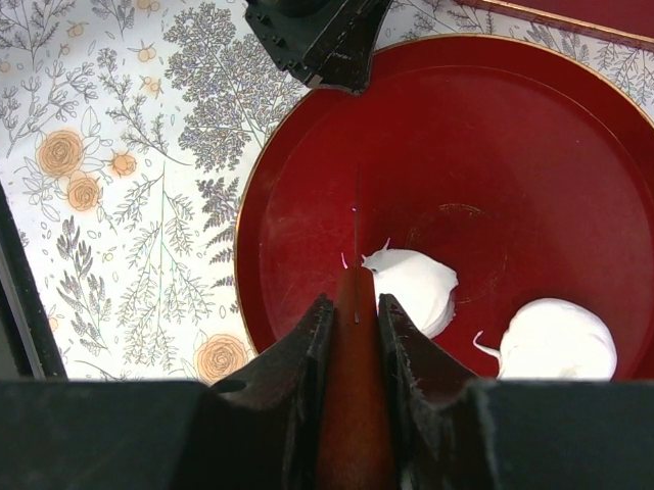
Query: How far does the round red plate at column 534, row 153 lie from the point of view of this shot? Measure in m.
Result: 0.304 metres or so.
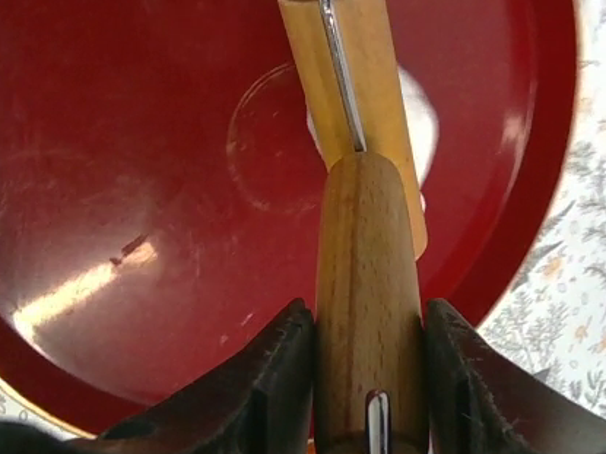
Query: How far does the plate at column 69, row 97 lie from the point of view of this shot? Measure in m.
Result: 0.239 metres or so.
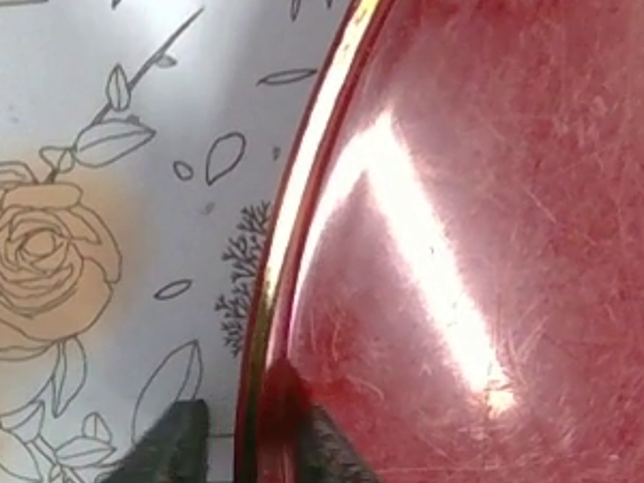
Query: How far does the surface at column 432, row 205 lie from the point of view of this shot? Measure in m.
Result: 0.145 metres or so.
